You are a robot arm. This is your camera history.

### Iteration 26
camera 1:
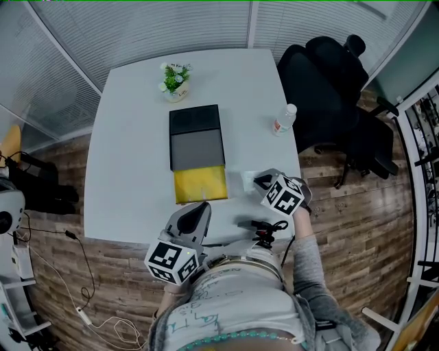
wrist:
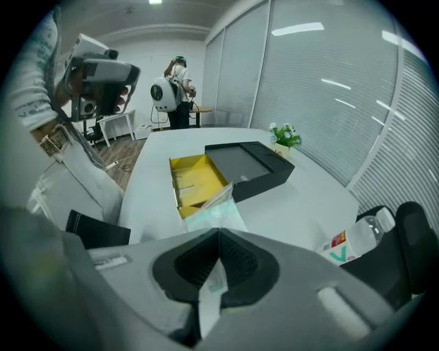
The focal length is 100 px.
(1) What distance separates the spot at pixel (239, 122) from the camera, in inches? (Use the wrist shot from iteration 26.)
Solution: Its depth is about 52.9 in.
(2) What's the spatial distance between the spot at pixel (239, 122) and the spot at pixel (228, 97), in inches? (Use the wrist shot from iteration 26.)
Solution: My estimate is 22.1 in.

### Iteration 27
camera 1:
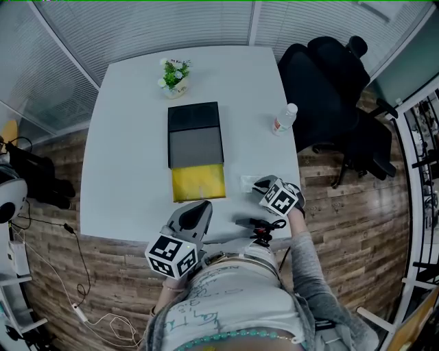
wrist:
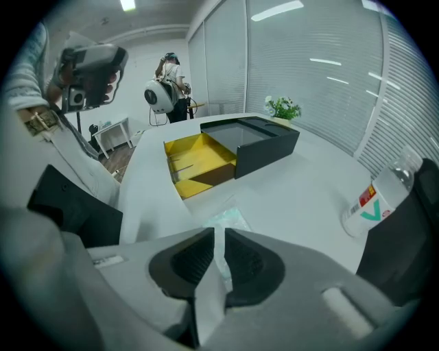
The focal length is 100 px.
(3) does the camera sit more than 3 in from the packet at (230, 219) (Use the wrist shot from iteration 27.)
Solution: yes
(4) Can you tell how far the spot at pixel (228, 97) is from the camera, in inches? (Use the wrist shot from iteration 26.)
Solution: The camera is 56.7 in from the spot at pixel (228, 97).
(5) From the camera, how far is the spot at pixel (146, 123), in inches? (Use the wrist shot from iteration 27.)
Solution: Around 93.4 in.
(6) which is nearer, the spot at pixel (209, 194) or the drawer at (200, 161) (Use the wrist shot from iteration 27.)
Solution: The nearer one is the spot at pixel (209, 194).
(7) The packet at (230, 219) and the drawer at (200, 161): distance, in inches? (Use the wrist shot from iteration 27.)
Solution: Looks like 7.1 in.
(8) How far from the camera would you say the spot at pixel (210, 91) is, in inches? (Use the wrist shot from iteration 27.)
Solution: I'd say 63.3 in.
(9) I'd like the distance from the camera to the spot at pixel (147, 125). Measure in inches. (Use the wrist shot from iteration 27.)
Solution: The spot at pixel (147, 125) sits about 95.5 in away.
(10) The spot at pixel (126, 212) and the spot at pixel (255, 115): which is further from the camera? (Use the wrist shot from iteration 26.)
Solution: The farther one is the spot at pixel (255, 115).
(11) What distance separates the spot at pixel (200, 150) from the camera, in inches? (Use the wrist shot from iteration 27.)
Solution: Maybe 12.9 in.
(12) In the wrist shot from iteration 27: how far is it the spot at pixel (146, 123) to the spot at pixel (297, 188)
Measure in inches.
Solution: I get 137.9 in.
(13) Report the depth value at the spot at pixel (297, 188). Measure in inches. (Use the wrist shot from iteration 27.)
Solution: Maybe 8.3 in.
